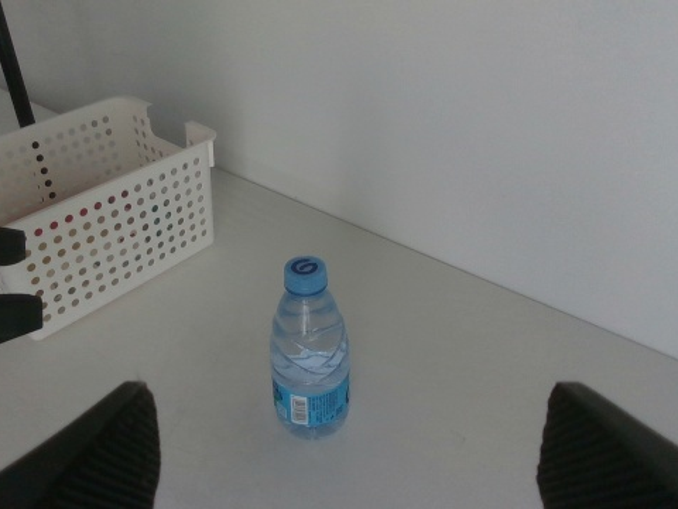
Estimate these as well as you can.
In the depth comparison of the surface at column 346, row 460 and the surface at column 65, row 60, the closer one is the surface at column 346, row 460.
Of the bottle at column 312, row 347 and the dustbin at column 79, row 198, the camera is closer to the bottle.
For the surface at column 514, row 126 versus the surface at column 47, row 178, the deeper object is the surface at column 47, row 178.
The surface at column 276, row 222 is at a depth of 82.2 centimeters.
The distance from the camera to the surface at column 500, row 184 comes out to 65.0 centimeters.
The estimated depth of the surface at column 36, row 245 from the camera is 56.3 centimeters.
From the dustbin at column 79, row 198 to the bottle at column 312, row 347 it is 27.2 centimeters.
As the crow flies, the surface at column 500, row 184 to the surface at column 276, row 222 is 29.9 centimeters.
